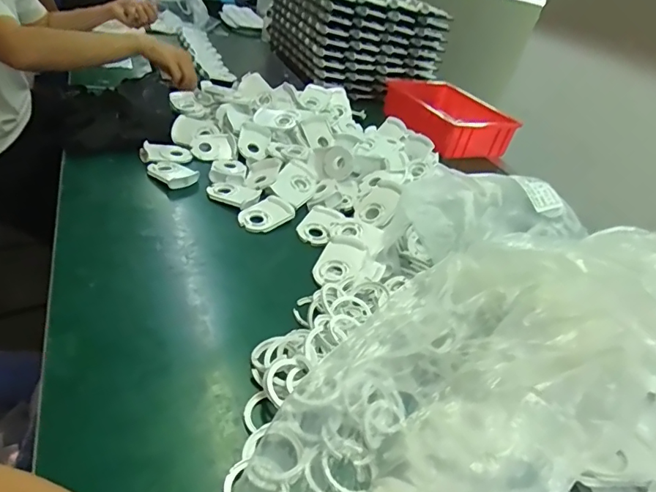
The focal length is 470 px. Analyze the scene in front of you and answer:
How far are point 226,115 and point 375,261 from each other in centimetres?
46.3

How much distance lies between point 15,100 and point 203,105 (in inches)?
17.50

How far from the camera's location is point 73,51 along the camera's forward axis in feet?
2.748

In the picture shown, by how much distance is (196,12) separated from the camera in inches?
59.47

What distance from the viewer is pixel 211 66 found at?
3.837 feet

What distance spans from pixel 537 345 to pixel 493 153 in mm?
827

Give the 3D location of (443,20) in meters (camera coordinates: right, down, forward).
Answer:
(0.311, -0.613, 1.307)

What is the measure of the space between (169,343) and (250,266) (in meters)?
0.167

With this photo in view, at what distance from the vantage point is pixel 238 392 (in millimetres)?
445

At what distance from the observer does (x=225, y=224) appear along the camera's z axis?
27.20 inches

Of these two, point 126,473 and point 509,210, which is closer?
point 126,473

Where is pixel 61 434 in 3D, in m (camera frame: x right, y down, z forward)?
(-0.215, 0.152, 0.368)

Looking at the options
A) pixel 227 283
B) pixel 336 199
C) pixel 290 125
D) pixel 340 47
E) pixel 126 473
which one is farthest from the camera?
pixel 340 47

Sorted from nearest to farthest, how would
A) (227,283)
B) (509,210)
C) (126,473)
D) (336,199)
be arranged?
(126,473) < (227,283) < (509,210) < (336,199)

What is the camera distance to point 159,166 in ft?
2.499

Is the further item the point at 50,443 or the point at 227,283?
the point at 227,283

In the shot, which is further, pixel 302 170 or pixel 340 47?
pixel 340 47

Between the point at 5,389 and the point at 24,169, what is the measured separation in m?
0.577

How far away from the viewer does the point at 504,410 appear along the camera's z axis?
1.294 feet

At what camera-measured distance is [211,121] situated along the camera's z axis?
0.897 metres

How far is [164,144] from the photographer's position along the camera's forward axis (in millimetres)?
817

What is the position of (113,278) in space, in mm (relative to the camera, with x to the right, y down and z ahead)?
(-245, 37, 523)

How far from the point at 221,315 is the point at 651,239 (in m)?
0.465
